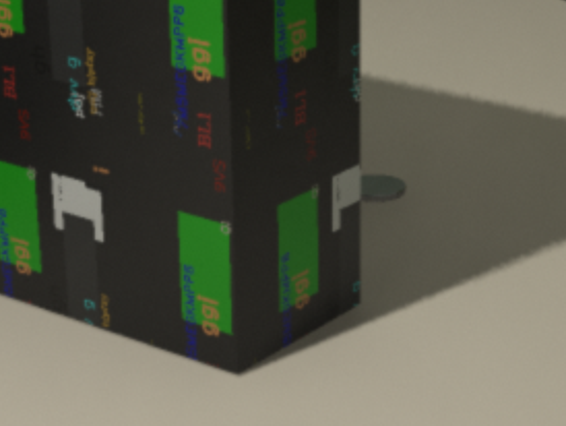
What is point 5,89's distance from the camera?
0.460m

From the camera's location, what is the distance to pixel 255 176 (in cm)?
42.6

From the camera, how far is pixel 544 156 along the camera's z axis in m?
0.588

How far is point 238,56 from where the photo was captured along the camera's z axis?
0.411 meters

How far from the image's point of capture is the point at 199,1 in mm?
408

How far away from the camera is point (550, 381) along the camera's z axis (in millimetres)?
432

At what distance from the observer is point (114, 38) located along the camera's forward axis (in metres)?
0.429
